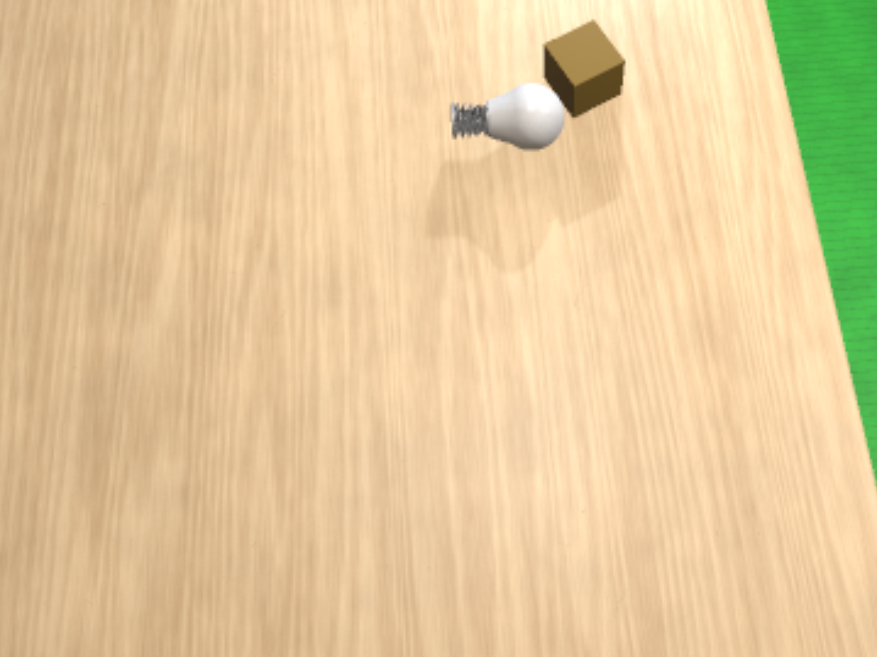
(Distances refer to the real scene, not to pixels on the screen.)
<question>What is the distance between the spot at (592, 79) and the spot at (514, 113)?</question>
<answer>2.4 in</answer>
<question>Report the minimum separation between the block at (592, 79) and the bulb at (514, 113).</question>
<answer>0.4 in</answer>
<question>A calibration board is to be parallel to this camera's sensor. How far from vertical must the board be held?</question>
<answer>68 degrees</answer>
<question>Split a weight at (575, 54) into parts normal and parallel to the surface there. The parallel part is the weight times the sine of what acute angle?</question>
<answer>0 degrees</answer>
